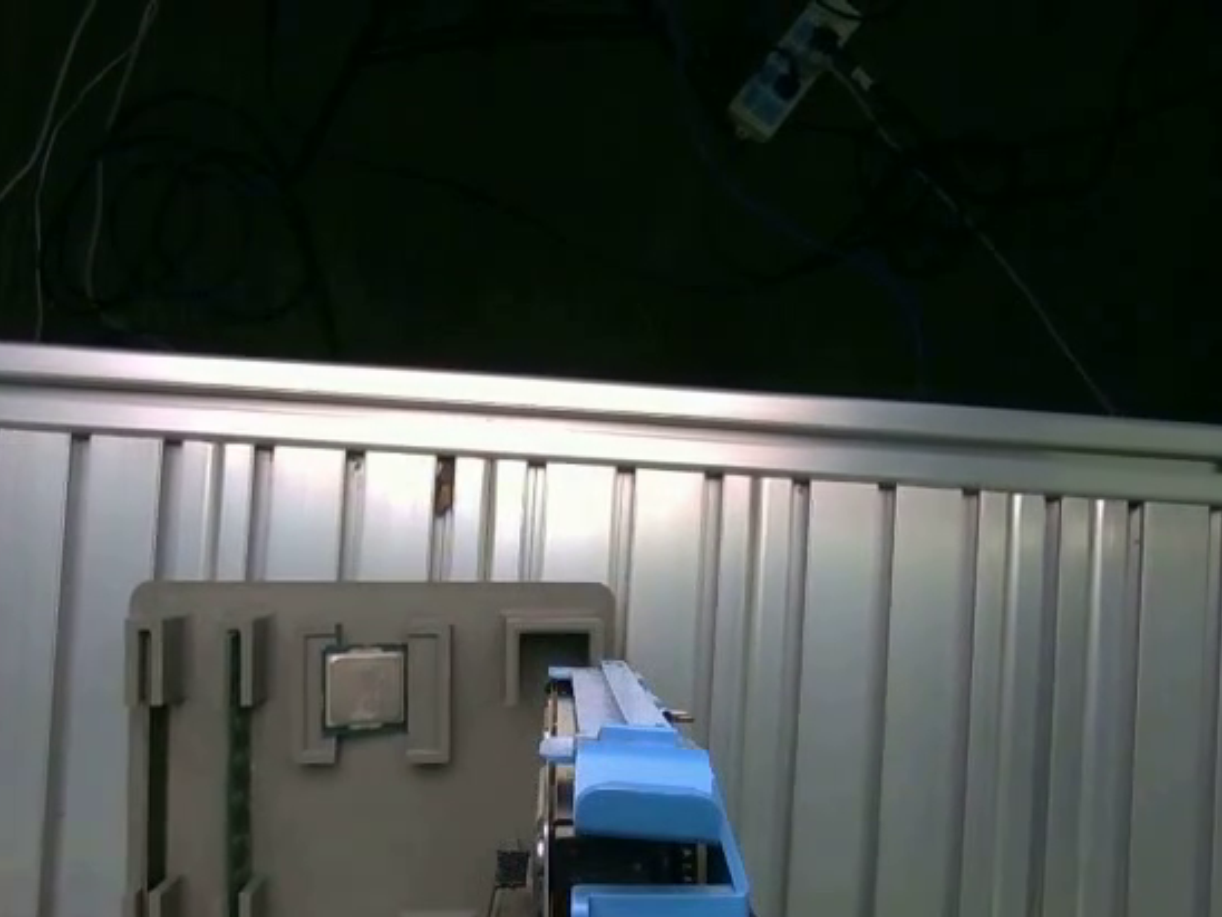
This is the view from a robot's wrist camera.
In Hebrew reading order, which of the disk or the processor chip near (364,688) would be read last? the processor chip
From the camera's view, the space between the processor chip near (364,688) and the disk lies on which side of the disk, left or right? left
